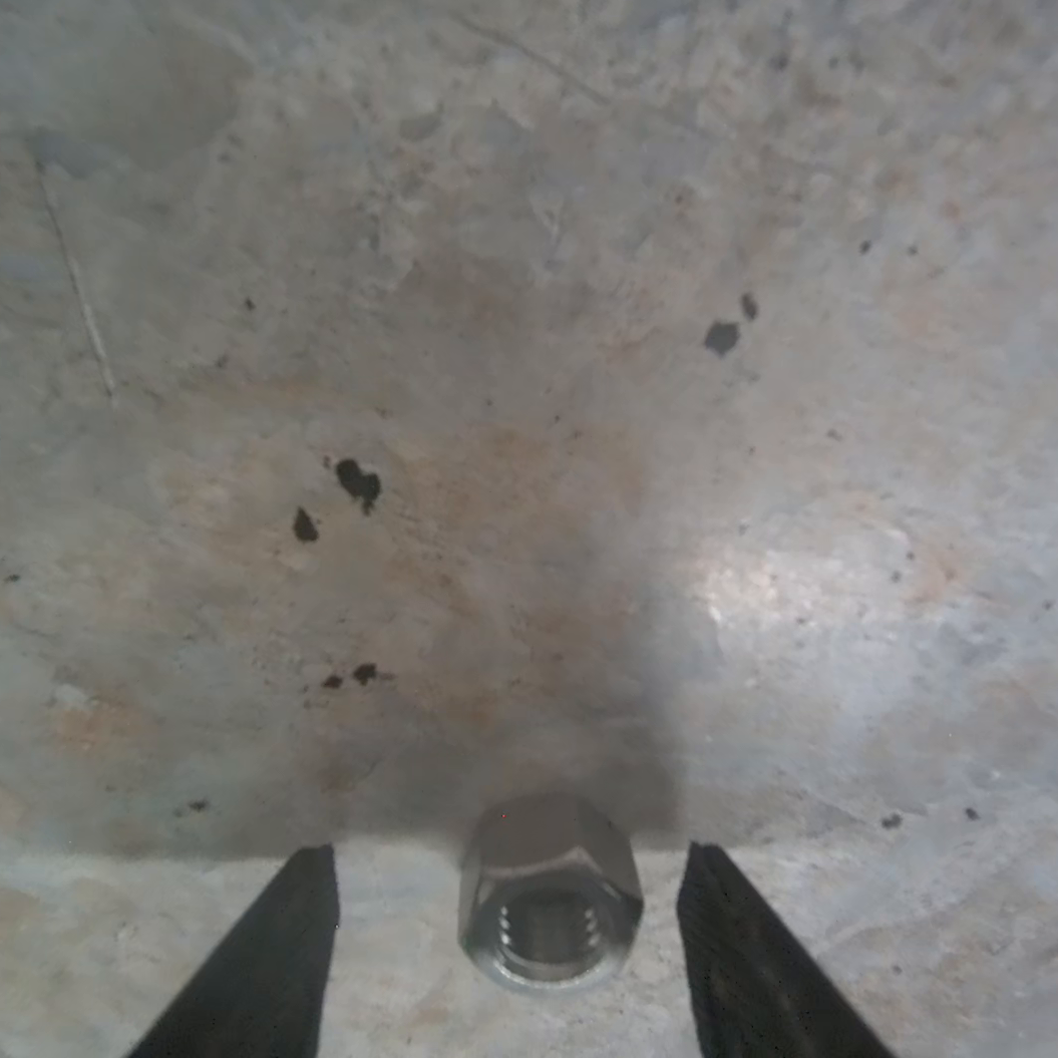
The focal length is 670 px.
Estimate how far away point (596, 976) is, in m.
0.10
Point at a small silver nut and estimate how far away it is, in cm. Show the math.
Position in the image: (553, 893)
Edges: (461, 892), (641, 892)
Size in the image = 641 - 461 = 180 px
Real size ≈ 2.6 cm
Distance from the camera = focal length · real size / size in the image = 670 · 2.6 / 180 = 9.7 cm
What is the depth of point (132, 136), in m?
0.07
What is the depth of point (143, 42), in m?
0.07
